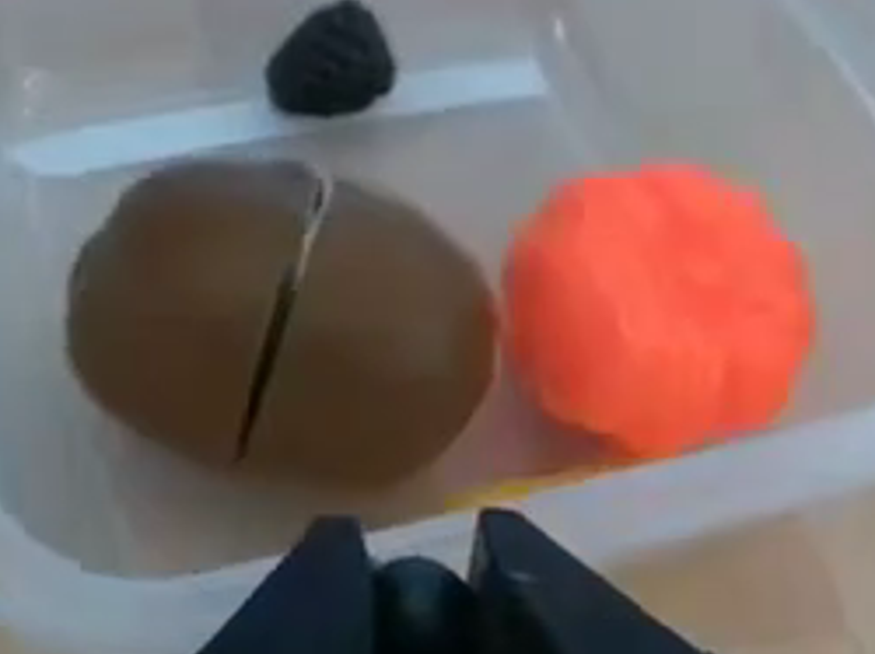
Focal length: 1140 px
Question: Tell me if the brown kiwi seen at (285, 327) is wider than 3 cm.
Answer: yes

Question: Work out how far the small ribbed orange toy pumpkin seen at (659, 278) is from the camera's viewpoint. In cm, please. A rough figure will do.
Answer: ~18 cm

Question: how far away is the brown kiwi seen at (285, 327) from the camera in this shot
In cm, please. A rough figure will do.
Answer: ~16 cm

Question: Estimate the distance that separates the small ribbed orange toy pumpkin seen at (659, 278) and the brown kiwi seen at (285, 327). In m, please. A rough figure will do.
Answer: ~0.06 m

